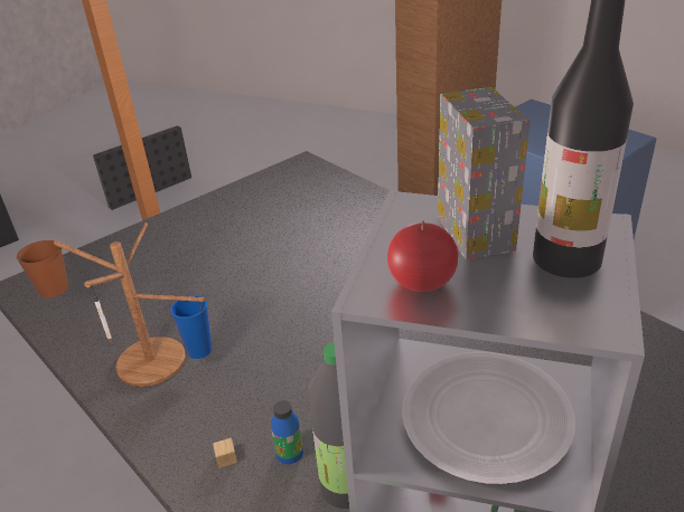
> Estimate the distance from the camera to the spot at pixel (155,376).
136.3 centimetres
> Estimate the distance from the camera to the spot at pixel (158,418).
128.9 centimetres
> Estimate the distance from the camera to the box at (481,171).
68.3 centimetres
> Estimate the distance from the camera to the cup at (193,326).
128.4 centimetres
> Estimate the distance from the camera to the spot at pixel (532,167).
210.4 centimetres
